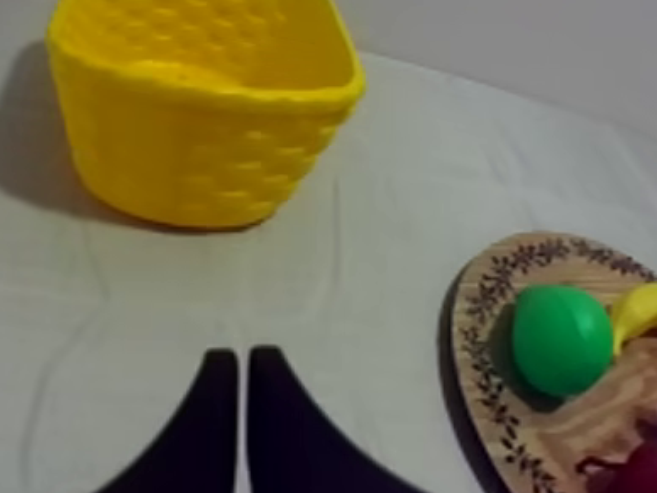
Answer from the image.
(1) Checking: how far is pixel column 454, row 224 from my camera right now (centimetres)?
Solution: It's roughly 52 cm from the lens.
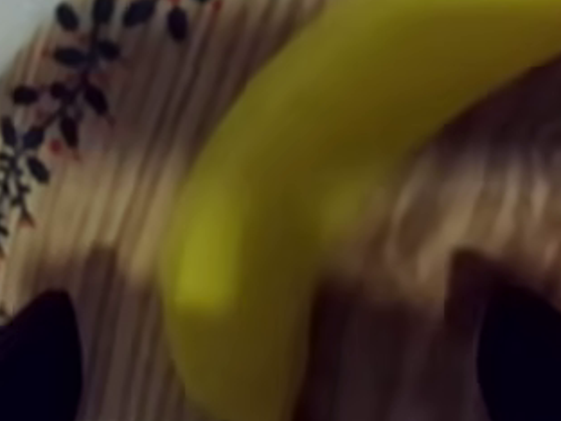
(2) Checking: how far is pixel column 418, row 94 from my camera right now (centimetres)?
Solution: It's roughly 14 cm from the lens.
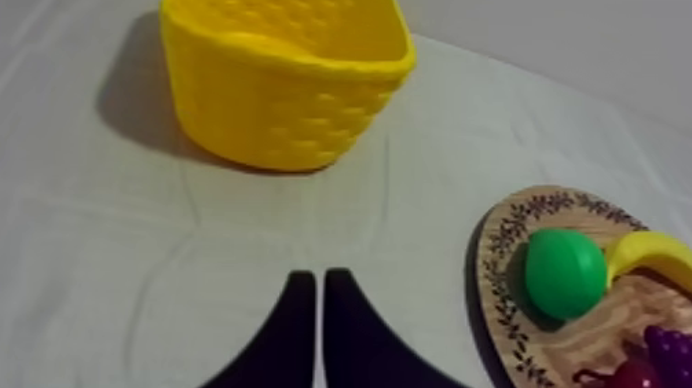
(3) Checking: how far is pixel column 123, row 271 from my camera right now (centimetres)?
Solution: It's roughly 31 cm from the lens.
